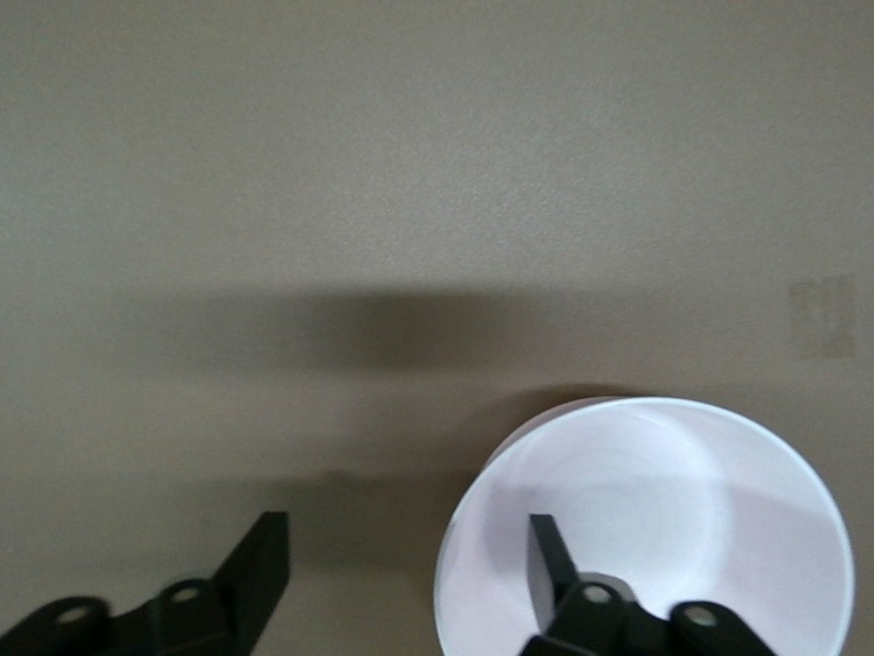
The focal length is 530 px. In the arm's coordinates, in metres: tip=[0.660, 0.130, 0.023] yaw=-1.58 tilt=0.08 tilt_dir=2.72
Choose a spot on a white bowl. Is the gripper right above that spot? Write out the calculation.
White bowl: pixel (675, 498)
Going straight down, the gripper lands at: (416, 487)
Error right in the picture ≈ 0.095 m
Error up in the picture ≈ -0.004 m
Picture right, in the arm's axes = (cos(yaw), sin(yaw)) = (cos(-1.58), sin(-1.58)) = (-0.009, -1.000)
Picture up, in the arm's axes = (-sin(yaw), cos(yaw)) = (1.000, -0.009)
Move = error right · picture right + error up · picture up = 0.095 · (-0.009, -1.000) + (-0.004) · (1.000, -0.009) = (-0.005, -0.095) m
Target = tip + move = (0.660, 0.130) + (-0.005, -0.095) = (0.655, 0.035) m
Distance to move = √((-0.005)² + (-0.095)²) = 0.095 m
Lined up (within 0.02 m)? 0.095 ≥ 0.02, so no
